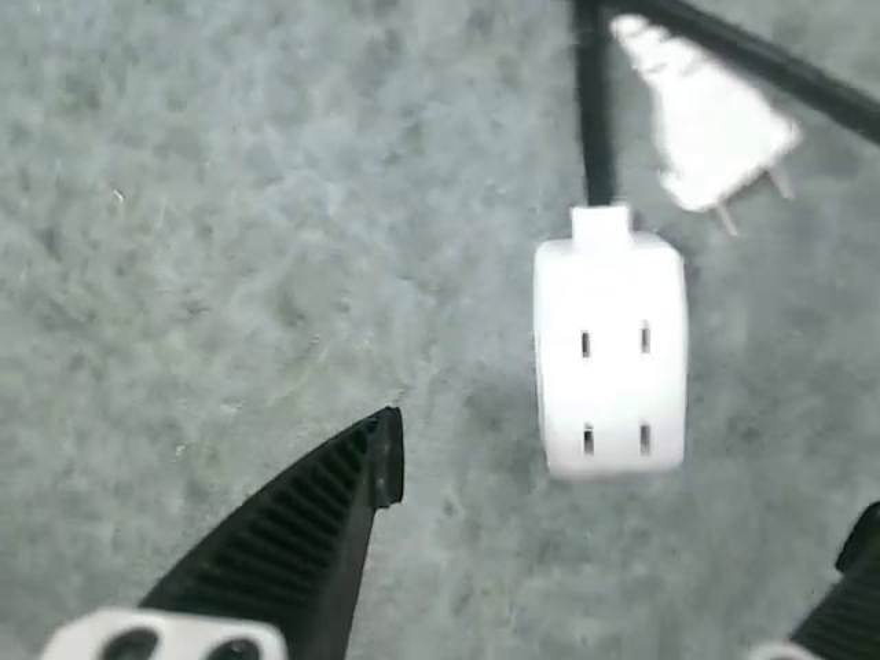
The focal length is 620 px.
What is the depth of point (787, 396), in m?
0.155
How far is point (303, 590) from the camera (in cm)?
8.4
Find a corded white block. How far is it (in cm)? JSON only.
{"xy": [609, 285], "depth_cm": 13.4}
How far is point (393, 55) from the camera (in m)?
0.123
